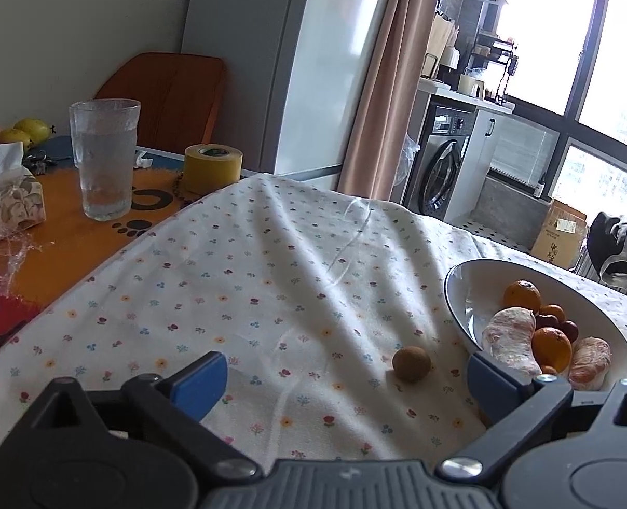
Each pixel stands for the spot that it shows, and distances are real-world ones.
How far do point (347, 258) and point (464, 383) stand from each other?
185 millimetres

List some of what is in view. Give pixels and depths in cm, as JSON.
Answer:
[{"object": "plate", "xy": [462, 291], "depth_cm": 33.5}]

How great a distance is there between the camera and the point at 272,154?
1.003m

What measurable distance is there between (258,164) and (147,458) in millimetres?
1020

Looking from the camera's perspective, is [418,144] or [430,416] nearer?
[430,416]

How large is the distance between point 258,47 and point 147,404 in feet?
3.431

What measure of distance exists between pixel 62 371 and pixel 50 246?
173 millimetres

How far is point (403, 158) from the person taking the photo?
1510 mm

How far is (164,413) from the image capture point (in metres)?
0.077

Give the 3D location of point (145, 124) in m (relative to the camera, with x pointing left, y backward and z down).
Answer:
(0.495, -1.006, -0.378)

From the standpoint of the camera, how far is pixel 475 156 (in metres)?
2.254

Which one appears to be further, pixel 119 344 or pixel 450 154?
pixel 450 154

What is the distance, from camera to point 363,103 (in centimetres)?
116.6

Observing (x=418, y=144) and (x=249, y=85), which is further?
(x=418, y=144)

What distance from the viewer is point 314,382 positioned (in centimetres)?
24.8

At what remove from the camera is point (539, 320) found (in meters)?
0.322

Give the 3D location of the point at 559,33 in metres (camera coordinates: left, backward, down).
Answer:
(-1.710, -2.013, -1.616)

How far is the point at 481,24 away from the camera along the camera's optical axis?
233.9 centimetres
